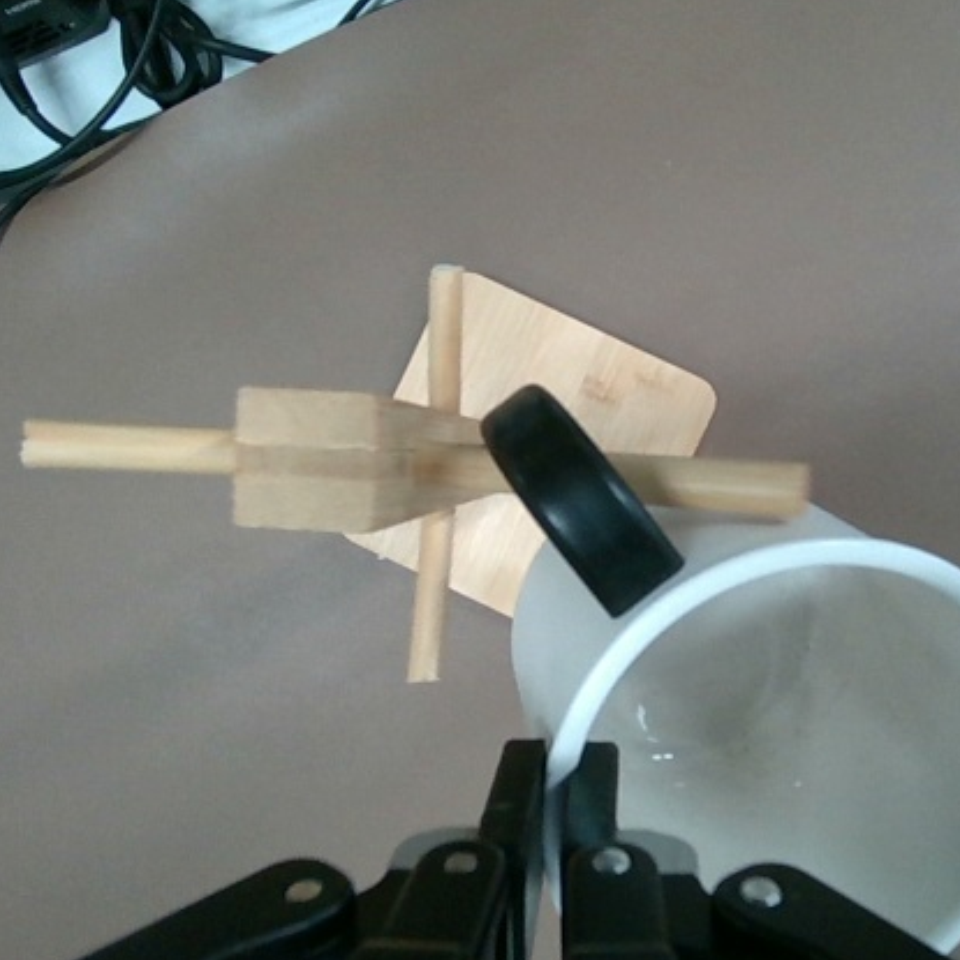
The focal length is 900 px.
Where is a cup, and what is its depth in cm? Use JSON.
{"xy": [820, 704], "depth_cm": 22.6}
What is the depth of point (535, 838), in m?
0.138
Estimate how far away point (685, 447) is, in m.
0.488
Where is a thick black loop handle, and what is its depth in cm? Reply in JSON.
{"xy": [572, 491], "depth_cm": 15.3}
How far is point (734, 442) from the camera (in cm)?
49.4
